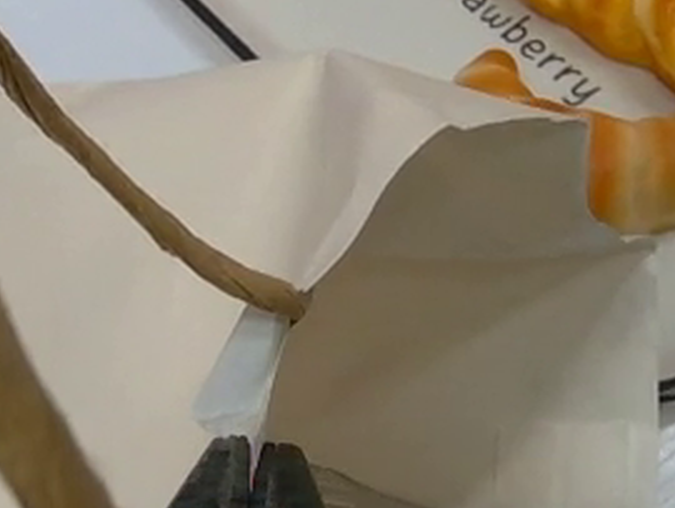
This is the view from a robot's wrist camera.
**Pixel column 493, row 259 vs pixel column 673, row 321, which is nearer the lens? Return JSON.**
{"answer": "pixel column 493, row 259"}

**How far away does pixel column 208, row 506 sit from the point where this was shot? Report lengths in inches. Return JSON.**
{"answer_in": 4}

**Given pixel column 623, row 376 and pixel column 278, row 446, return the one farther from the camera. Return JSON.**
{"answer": "pixel column 623, row 376"}

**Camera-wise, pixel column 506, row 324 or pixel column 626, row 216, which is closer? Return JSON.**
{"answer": "pixel column 506, row 324"}

